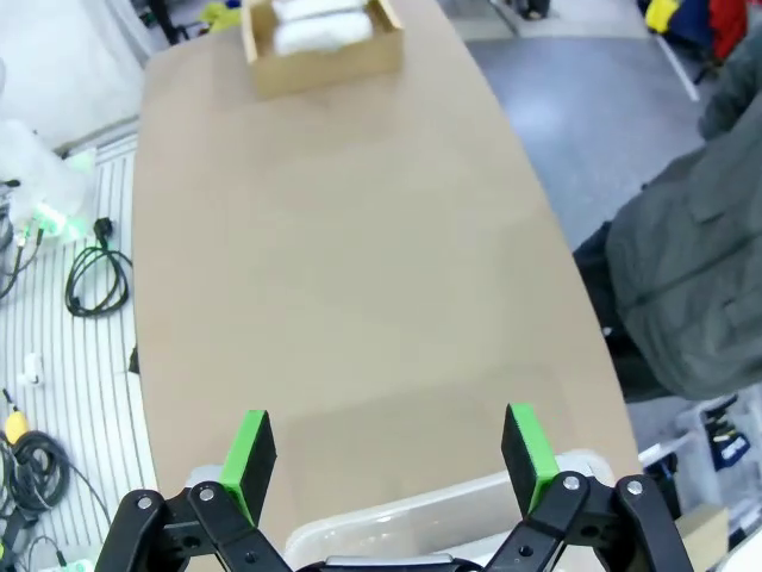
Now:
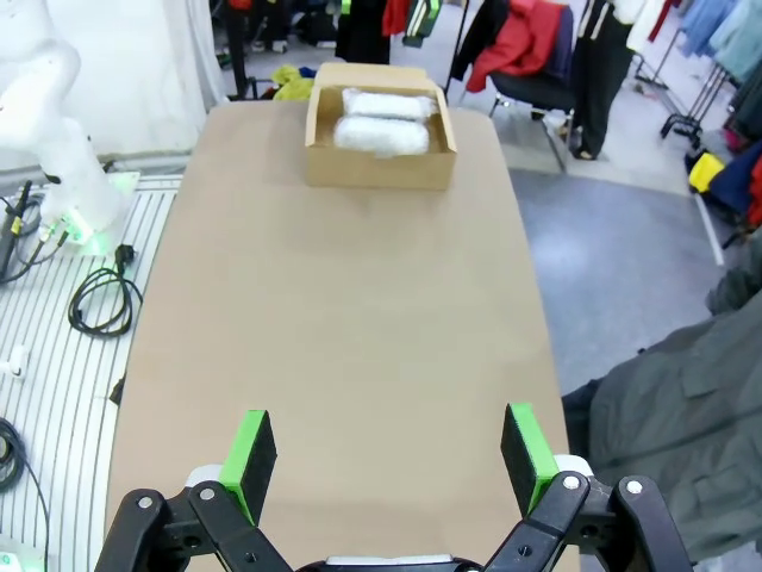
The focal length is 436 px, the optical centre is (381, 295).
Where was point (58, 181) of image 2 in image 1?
[18, 184]
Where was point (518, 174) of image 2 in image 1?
[472, 45]
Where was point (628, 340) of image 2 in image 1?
[620, 186]
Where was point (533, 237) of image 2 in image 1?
[504, 102]
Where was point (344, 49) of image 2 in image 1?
out of view
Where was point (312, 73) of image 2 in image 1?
[238, 2]
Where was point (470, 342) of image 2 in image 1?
[463, 208]
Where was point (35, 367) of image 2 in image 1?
[50, 369]
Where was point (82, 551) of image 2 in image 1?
hidden
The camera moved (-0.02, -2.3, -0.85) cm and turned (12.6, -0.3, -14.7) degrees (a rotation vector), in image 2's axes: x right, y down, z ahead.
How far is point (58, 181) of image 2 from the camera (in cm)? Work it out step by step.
In image 1: (18, 184)
Lens distortion: too large to triangulate
Depth ≈ 65.1 cm
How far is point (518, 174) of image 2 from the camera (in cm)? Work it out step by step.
In image 1: (472, 45)
Lens distortion: too large to triangulate
Depth ≈ 214.0 cm
